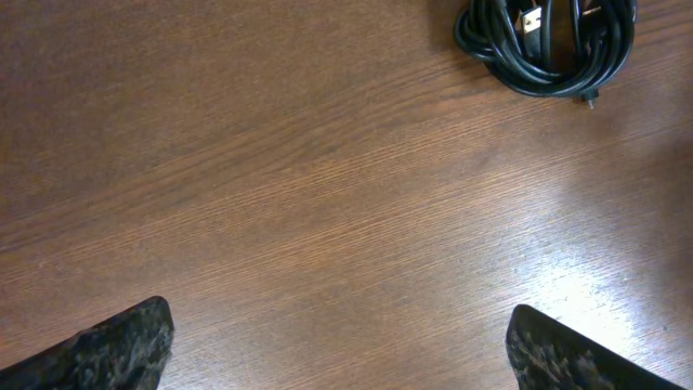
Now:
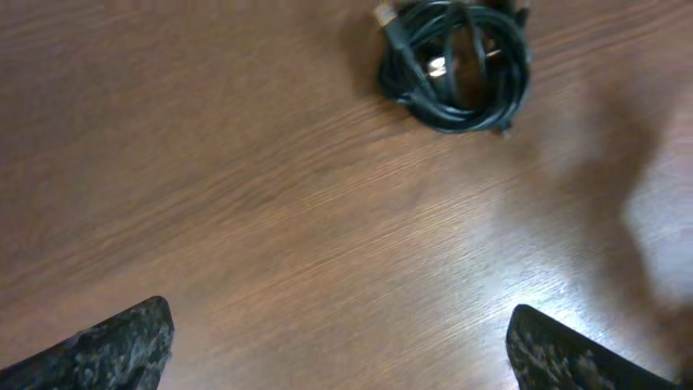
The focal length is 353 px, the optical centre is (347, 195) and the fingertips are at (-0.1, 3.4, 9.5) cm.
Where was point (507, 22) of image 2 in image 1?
out of view
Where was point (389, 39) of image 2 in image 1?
out of view
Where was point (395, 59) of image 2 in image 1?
[483, 7]
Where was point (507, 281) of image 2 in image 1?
[567, 261]
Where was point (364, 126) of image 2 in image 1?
[438, 82]
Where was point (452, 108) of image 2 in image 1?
[538, 69]
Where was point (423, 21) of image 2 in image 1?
out of view
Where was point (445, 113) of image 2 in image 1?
[530, 73]
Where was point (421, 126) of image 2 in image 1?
[498, 87]
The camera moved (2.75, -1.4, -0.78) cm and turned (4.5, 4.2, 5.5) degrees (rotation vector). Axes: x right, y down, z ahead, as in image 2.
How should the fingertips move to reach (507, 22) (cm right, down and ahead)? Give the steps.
Same point in image 1: out of view, so can't triangulate
Depth ≈ 26.2 cm
Right of the camera ≈ 12.0 cm
Down from the camera ≈ -13.0 cm
From the fingertips = (right, down, depth) − fingertips = (12.0, -13.0, 26.2) − (-0.1, 3.4, 9.5) = (12.1, -16.4, 16.7) cm
Would the fingertips close on that exact spot? no
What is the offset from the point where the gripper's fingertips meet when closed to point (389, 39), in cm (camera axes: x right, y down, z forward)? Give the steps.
Same point in image 1: out of view, so can't triangulate
Depth ≈ 24.0 cm
Right of the camera = (x − centre x) × depth ÷ focal length = (389 − 347) × 24.0 ÷ 353 = 2.9 cm
Down from the camera = (y − centre y) × depth ÷ focal length = (39 − 195) × 24.0 ÷ 353 = -10.6 cm
From the fingertips = (right, down, depth) − fingertips = (2.9, -10.6, 24.0) − (-0.1, 3.4, 9.5) = (3.0, -14.0, 14.5) cm
Would the fingertips close on that exact spot? no
